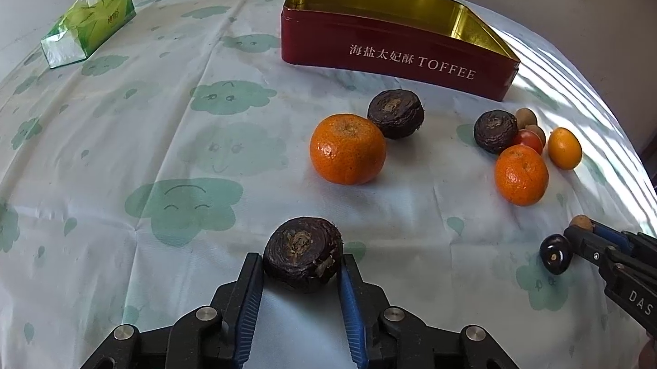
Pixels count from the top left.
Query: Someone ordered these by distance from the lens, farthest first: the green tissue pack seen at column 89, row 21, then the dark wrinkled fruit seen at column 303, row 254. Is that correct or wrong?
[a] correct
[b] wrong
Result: a
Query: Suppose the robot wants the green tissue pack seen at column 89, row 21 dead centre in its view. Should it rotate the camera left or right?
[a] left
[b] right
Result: a
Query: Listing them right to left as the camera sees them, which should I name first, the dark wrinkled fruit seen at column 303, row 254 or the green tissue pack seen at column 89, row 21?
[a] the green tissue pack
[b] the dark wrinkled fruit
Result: b
